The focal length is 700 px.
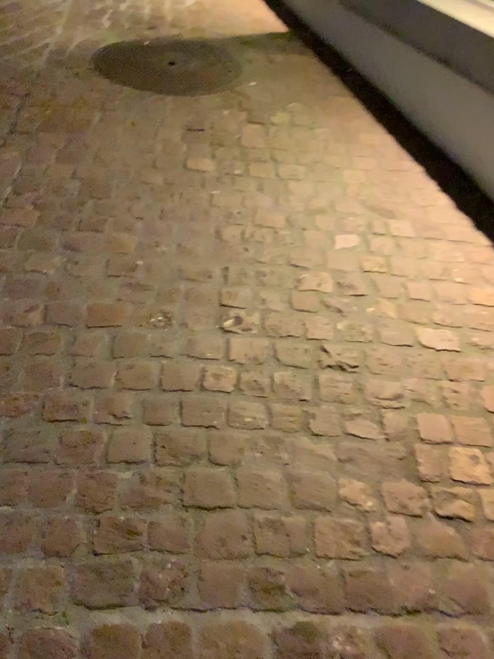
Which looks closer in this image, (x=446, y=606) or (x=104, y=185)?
(x=446, y=606)

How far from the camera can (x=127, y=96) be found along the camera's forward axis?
117 inches

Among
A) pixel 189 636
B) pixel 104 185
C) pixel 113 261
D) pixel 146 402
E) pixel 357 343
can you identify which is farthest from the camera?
pixel 104 185

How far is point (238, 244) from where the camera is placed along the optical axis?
2176mm

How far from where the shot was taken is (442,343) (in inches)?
75.5

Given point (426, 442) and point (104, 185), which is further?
point (104, 185)

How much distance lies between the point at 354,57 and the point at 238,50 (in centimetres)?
61

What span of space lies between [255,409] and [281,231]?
797 millimetres

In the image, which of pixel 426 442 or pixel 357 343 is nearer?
pixel 426 442

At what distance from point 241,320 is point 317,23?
2.33 meters

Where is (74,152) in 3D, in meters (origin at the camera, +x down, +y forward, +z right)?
(-0.64, 2.54, -0.62)

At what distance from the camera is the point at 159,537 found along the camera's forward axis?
1.36 meters

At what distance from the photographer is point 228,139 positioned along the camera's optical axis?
273cm

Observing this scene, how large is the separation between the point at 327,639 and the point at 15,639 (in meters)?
0.54

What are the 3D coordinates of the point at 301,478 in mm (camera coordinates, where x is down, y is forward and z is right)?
(324, 1508, 118)

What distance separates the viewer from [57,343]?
1.76 meters

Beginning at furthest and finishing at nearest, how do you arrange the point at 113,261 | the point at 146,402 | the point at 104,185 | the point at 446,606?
1. the point at 104,185
2. the point at 113,261
3. the point at 146,402
4. the point at 446,606

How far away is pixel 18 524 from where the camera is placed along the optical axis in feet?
4.45

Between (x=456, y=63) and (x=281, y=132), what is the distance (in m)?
0.71

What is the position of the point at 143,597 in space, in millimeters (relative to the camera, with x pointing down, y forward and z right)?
(483, 1260, -187)

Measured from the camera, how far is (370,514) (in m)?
1.45

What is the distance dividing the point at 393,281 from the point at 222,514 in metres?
1.01

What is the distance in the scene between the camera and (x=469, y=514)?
4.85ft
